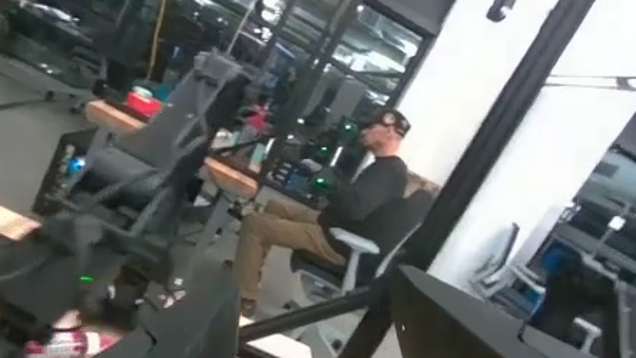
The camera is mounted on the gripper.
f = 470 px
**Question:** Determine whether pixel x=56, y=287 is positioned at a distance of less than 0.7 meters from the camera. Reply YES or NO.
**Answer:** YES

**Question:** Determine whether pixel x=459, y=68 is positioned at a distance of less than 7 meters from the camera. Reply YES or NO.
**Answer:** YES

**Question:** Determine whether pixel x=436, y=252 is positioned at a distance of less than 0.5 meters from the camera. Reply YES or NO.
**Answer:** NO

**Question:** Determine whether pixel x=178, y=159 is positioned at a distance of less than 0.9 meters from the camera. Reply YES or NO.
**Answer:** YES

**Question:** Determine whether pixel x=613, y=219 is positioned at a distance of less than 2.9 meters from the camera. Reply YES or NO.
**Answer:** NO

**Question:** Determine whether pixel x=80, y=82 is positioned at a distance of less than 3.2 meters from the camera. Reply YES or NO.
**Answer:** NO

